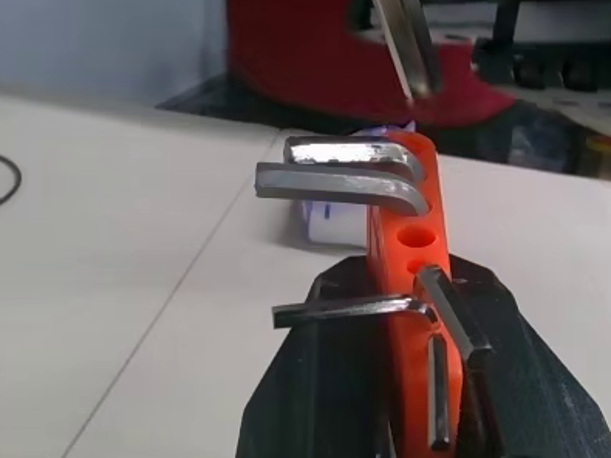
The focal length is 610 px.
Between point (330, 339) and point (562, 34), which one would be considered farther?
point (562, 34)

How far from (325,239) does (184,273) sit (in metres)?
0.104

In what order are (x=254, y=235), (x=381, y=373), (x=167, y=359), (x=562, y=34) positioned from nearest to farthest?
(x=381, y=373) < (x=562, y=34) < (x=167, y=359) < (x=254, y=235)

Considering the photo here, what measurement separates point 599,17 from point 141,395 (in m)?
0.274

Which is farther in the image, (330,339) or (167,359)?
(167,359)

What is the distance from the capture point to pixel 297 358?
69 millimetres

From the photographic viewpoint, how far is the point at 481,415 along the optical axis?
2.44 inches

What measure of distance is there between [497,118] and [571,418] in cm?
69.5

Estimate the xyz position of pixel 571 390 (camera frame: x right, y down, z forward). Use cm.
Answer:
(2.9, 1.8, 6.6)

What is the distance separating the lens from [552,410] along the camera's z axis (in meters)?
0.062

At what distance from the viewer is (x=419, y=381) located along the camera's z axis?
0.219 feet

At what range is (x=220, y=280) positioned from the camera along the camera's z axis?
40.8cm

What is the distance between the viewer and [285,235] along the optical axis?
1.528 feet

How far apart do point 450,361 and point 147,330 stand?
31.3cm

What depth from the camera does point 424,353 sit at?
2.68 inches

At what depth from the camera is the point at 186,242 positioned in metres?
0.445

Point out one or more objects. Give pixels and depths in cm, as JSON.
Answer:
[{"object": "holder", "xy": [415, 386], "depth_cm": 6.7}]

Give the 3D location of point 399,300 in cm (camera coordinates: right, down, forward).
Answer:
(1.1, 0.8, 7.1)
